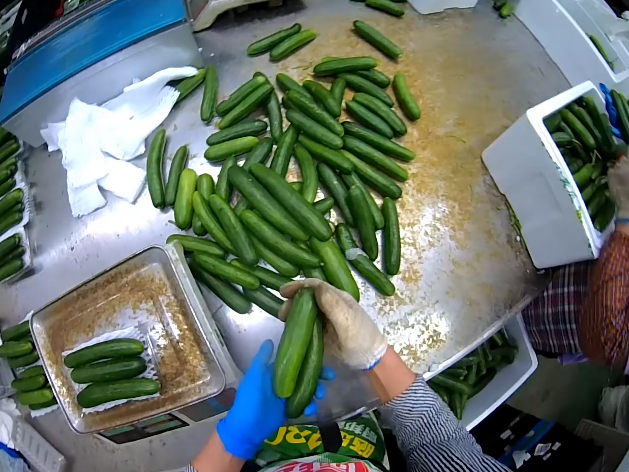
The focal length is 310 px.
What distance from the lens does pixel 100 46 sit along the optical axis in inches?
16.34

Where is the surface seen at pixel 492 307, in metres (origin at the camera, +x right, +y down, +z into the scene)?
(0.378, 0.146, 0.564)

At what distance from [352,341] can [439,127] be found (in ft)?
1.677

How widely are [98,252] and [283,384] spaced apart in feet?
1.522

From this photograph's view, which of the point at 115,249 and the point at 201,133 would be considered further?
the point at 201,133

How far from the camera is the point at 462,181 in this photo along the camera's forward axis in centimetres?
60.0

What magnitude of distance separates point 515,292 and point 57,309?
897 millimetres

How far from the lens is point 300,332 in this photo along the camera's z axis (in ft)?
1.111

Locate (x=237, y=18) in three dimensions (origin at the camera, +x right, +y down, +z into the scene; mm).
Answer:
(-185, -586, 669)

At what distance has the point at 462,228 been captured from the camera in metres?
0.587

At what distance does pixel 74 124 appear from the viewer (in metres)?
0.476

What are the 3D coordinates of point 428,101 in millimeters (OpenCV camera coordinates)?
(270, -304, 636)

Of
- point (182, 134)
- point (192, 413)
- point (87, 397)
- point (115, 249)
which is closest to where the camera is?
point (87, 397)

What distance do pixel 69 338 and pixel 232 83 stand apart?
60.6 centimetres

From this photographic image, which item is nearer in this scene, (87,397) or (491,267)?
(87,397)

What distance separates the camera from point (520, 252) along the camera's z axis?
1.946 feet

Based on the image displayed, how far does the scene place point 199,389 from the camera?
1.287 ft

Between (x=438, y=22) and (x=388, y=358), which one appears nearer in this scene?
(x=388, y=358)

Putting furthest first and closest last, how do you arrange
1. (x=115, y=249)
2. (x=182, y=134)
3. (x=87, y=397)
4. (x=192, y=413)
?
(x=182, y=134) → (x=115, y=249) → (x=192, y=413) → (x=87, y=397)

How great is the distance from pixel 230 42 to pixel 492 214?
719 mm

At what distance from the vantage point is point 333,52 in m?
0.642

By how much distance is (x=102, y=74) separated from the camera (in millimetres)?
465

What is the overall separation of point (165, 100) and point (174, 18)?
18.2 centimetres
